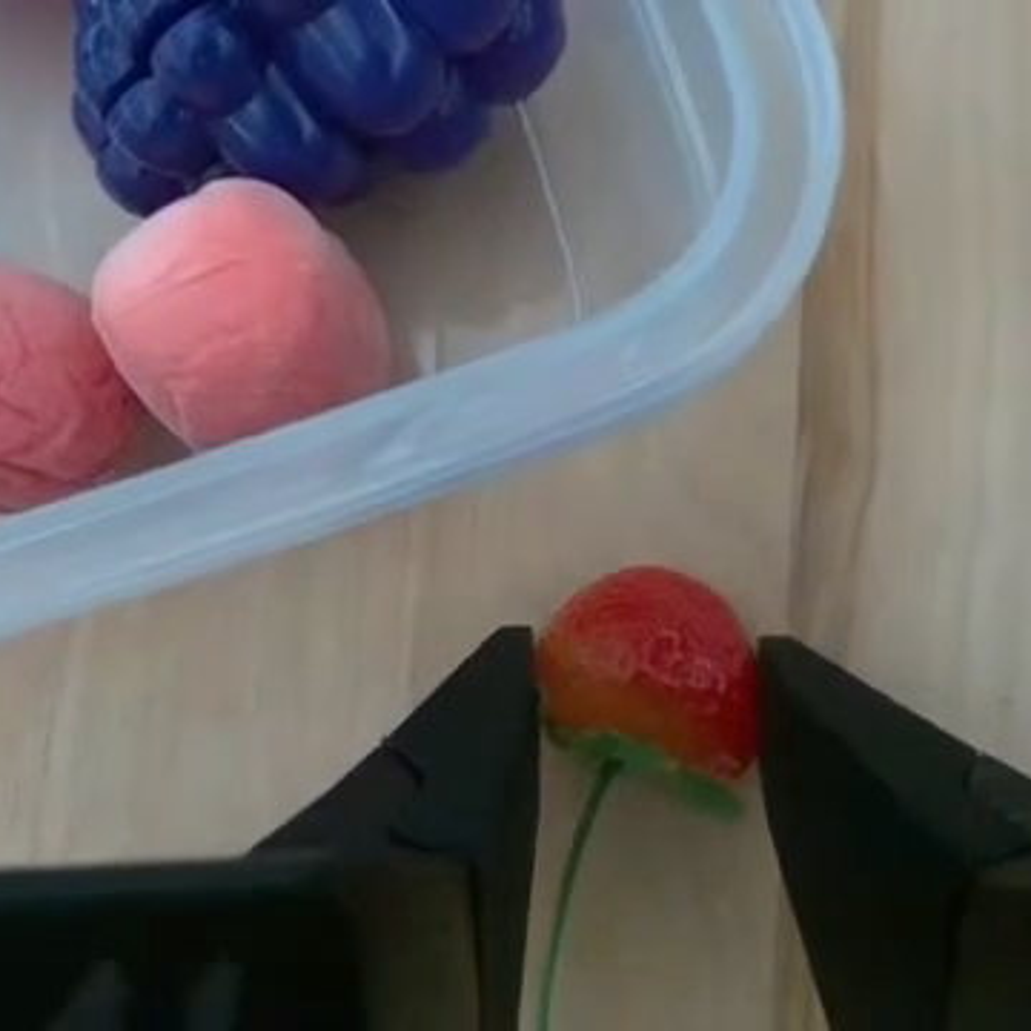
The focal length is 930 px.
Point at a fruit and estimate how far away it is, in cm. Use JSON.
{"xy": [645, 657], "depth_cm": 9.7}
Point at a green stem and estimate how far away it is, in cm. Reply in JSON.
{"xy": [608, 768], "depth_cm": 10.1}
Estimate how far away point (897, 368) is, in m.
0.118
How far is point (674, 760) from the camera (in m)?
0.098
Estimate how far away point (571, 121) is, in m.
0.127
